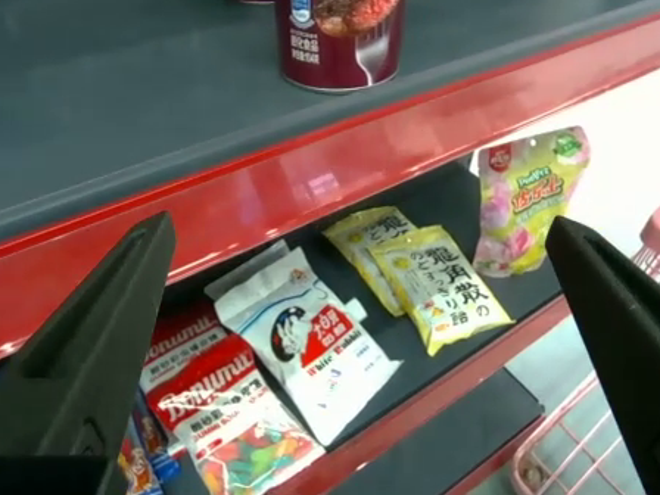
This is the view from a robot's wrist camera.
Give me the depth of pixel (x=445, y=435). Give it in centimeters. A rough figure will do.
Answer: Roughly 94 centimeters from the viewpoint.
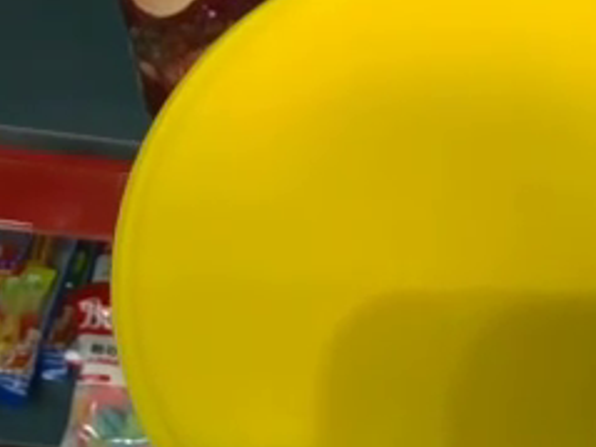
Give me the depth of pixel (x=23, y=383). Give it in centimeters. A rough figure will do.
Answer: Roughly 76 centimeters from the viewpoint.
